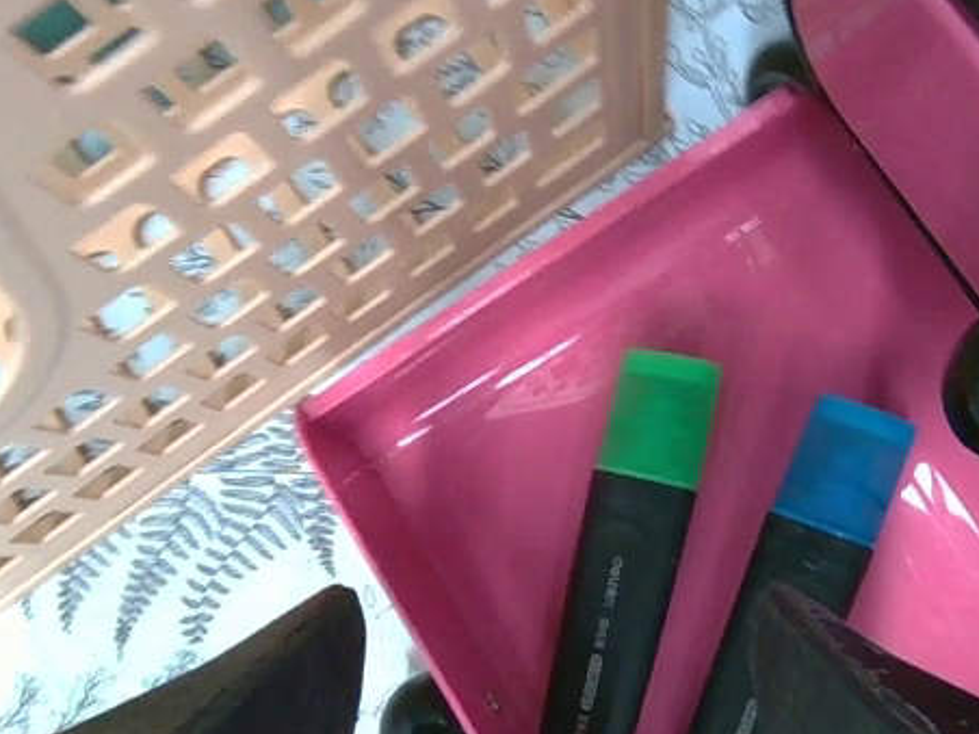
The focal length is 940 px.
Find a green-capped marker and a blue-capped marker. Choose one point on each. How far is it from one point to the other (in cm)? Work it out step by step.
Green-capped marker: pixel (655, 447), depth ≈ 23.3 cm
Blue-capped marker: pixel (839, 486), depth ≈ 22.6 cm
Difference across the image ≈ 4.5 cm
Depth difference = 23.3 - 22.6 = 0.7 cm
Total distance = √(difference across the image² + depth difference²) = √(4.5² + 0.7²) = 4.6 cm
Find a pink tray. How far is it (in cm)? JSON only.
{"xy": [756, 265], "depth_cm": 24.9}
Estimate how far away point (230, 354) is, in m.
0.23
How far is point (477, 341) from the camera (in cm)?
24.6
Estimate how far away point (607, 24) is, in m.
0.20
